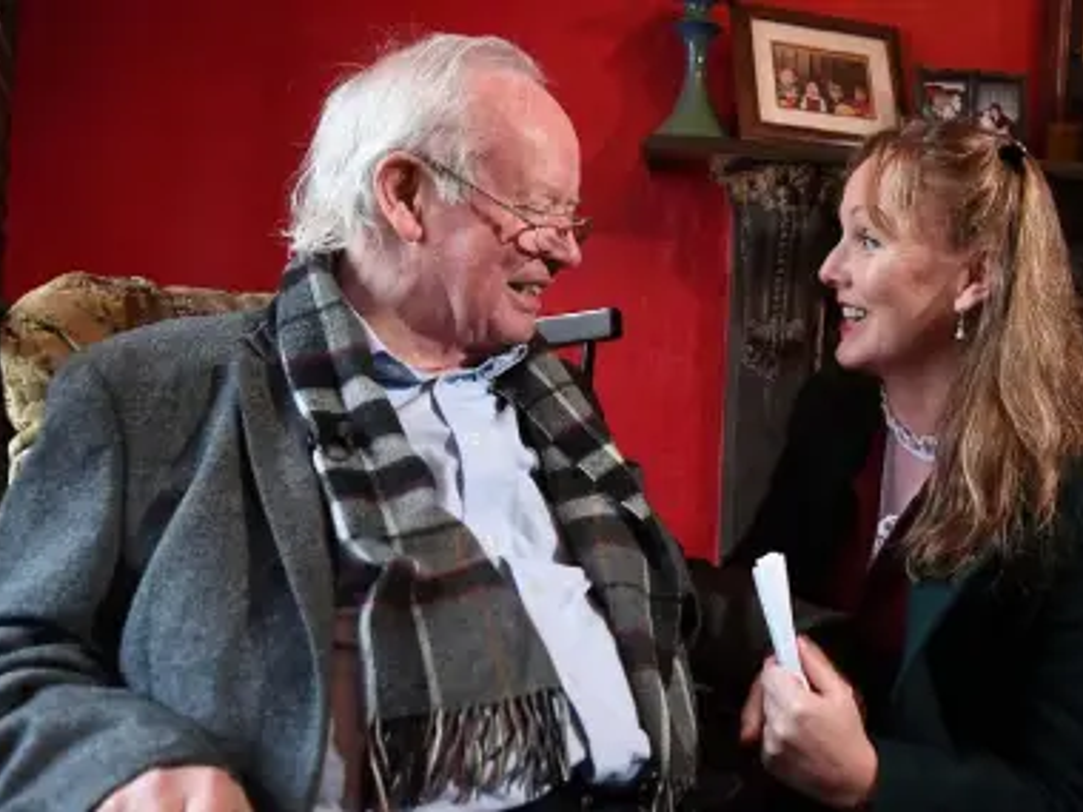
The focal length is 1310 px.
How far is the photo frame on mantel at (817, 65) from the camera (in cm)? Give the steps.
Edge pixels: (735, 76), (902, 76)
Physical size: about 30.6 cm
Size in the image = 902 - 735 = 167 px
Depth = focal length * physical size / size in the image = 1310 * 30.6 / 167 = 240.0 cm
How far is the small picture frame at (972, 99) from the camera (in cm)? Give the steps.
Edge pixels: (917, 96), (1026, 105)
Physical size: about 20.7 cm
Size in the image = sqrt((1026 - 917)^2 + (105 - 96)^2) = 109 px
Depth = focal length * physical size / size in the image = 1310 * 20.7 / 109 = 248.8 cm
